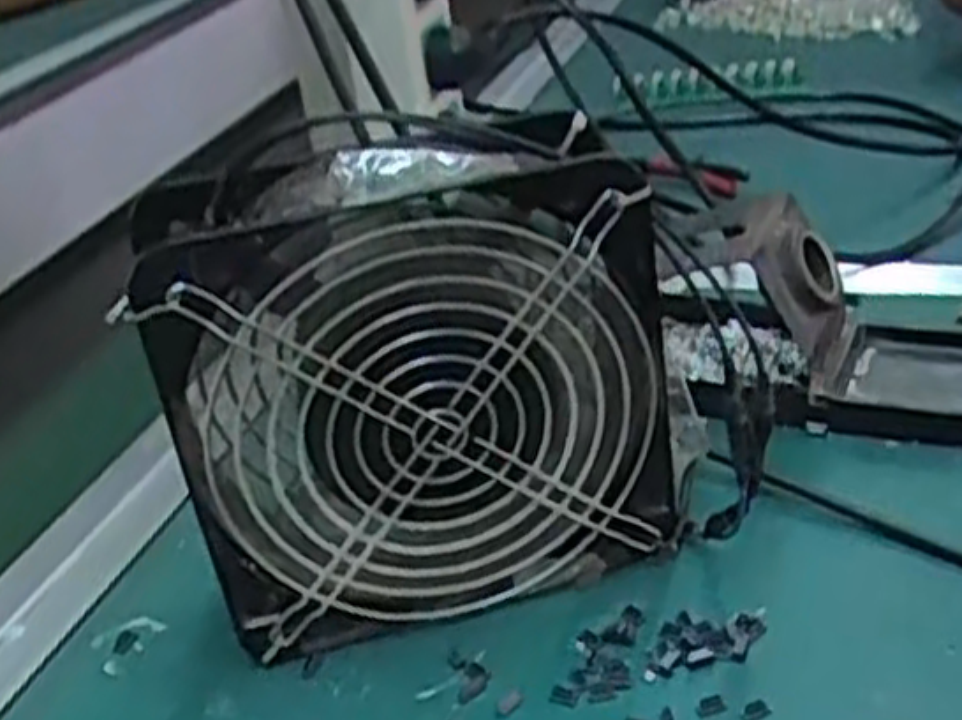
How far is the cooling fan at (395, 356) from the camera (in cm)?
40.5
